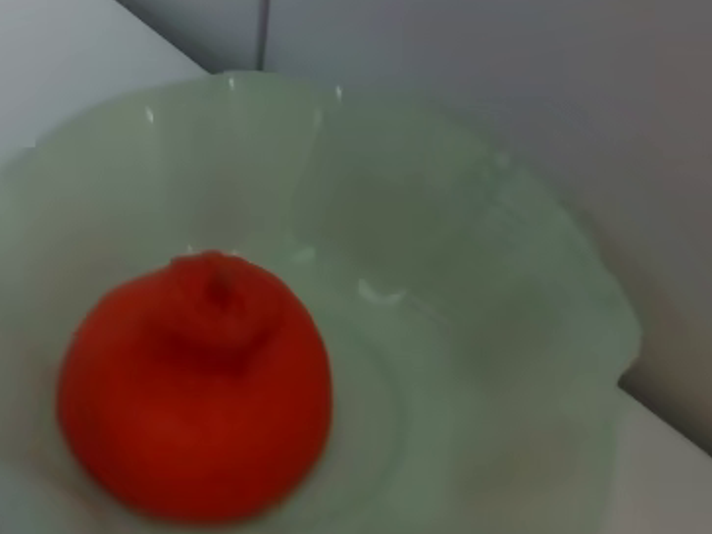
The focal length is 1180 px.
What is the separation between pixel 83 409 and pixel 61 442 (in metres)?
0.014

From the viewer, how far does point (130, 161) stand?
15.88 inches

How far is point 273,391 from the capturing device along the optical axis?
348mm

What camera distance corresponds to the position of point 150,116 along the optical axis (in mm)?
408

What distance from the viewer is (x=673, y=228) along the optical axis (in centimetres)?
38.6

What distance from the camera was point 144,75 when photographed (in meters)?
0.503

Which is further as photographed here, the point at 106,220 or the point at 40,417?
the point at 106,220

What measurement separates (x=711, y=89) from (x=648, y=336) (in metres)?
0.098

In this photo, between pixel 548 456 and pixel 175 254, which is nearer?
pixel 548 456

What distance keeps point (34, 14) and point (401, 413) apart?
25.3 cm

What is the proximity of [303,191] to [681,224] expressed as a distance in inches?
5.20

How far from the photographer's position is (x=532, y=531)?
34.6cm

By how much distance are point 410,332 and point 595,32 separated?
12.0 cm

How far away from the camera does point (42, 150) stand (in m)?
0.385

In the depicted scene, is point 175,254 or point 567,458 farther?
point 175,254

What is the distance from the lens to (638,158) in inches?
15.04

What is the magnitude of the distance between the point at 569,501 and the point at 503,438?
0.042 m

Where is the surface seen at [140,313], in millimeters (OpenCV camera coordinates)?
(-63, 13, 343)

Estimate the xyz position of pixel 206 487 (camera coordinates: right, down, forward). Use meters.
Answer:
(-0.043, 0.064, 0.339)

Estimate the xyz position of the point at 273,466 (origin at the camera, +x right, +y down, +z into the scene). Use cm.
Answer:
(-2.4, 5.9, 35.0)

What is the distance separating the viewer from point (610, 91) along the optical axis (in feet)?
1.235
